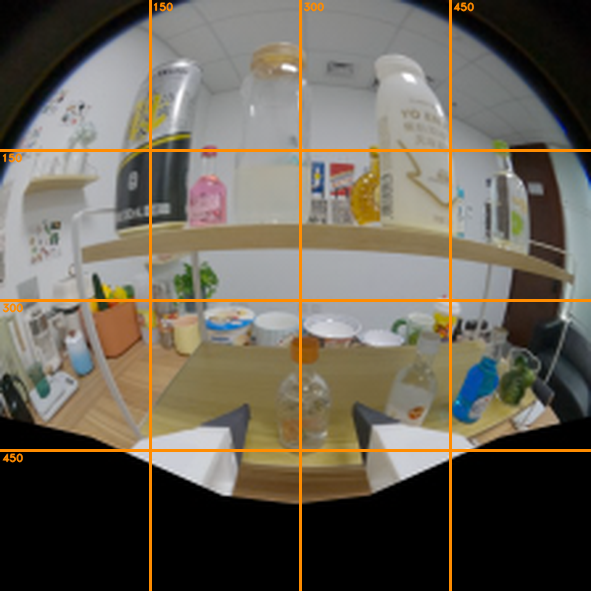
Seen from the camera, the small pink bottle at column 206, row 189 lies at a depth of 207 mm.
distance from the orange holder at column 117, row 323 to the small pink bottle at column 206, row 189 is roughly 536 mm
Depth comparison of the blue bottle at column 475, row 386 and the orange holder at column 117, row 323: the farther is the orange holder.
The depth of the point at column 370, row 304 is 2034 mm.
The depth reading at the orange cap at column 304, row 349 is 139 mm.
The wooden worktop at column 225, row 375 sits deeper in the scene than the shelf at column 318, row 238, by 163 mm.
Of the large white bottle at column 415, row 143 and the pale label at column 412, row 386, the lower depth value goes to the large white bottle.
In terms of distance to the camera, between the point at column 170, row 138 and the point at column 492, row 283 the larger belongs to the point at column 492, row 283.
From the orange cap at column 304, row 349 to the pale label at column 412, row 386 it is 88 mm.
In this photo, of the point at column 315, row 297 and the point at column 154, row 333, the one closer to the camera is the point at column 154, row 333.
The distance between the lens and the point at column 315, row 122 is 1565 mm.
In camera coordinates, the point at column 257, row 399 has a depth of 220 mm.
